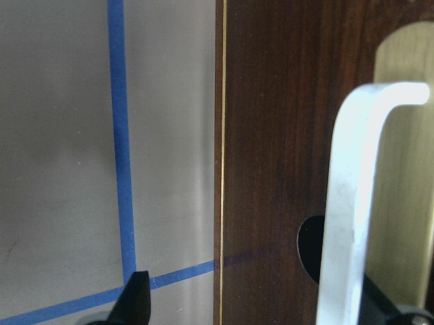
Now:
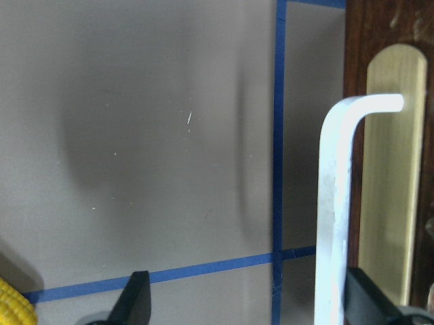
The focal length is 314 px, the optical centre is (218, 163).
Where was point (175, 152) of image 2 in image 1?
out of view
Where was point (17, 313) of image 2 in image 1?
out of view
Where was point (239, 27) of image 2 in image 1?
out of view
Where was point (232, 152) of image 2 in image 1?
[48, 158]
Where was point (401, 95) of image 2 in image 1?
moved
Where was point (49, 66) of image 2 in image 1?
out of view
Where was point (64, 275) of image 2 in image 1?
out of view
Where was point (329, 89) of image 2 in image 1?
[193, 73]
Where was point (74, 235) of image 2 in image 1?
out of view
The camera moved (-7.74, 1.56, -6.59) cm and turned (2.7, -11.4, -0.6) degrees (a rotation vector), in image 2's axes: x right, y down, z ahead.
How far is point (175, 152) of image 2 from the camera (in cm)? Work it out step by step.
In image 1: out of view, so can't triangulate
Estimated depth ≈ 25.9 cm
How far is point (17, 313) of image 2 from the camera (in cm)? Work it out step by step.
In image 1: out of view, so can't triangulate
Estimated depth ≈ 20.5 cm
